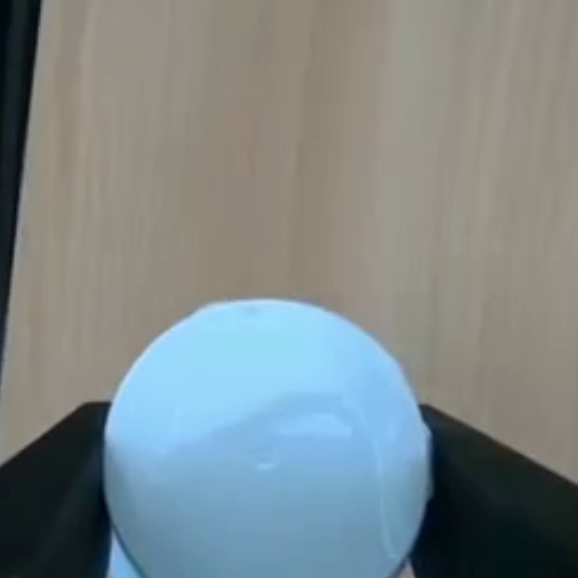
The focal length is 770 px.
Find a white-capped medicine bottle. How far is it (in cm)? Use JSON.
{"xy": [265, 467], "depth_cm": 8.6}
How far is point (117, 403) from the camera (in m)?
0.092
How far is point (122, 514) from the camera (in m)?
0.087
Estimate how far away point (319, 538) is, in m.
0.084
